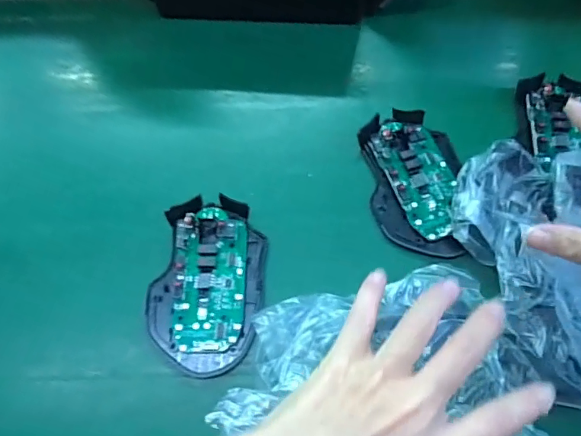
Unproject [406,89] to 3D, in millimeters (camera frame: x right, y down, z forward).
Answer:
(126, -140, 505)

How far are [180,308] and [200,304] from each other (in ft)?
0.043

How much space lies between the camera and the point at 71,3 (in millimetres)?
429

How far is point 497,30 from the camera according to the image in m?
0.479

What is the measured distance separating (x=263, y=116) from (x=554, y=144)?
0.226 m

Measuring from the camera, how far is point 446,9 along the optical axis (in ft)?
1.550

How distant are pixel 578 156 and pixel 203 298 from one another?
27.3cm

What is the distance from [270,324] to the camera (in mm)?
273

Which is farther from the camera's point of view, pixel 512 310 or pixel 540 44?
pixel 540 44

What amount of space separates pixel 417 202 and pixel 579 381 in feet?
0.479

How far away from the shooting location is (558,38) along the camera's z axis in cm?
46.8

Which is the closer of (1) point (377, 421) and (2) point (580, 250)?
(1) point (377, 421)

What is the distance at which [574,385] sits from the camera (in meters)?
0.270

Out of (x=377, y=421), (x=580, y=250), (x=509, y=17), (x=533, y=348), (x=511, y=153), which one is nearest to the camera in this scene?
(x=377, y=421)

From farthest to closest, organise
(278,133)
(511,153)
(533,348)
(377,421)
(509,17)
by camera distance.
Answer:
(509,17) > (278,133) > (511,153) > (533,348) > (377,421)

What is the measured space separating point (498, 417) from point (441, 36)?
0.397 m

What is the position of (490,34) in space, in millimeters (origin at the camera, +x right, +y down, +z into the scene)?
(208, -191, 482)

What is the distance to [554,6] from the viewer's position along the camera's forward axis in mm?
454

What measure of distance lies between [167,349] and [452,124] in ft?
1.301

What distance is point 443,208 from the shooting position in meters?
0.326

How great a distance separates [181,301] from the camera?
305mm

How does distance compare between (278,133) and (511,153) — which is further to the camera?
(278,133)

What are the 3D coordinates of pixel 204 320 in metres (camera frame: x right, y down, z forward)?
(-0.055, 0.065, 0.300)
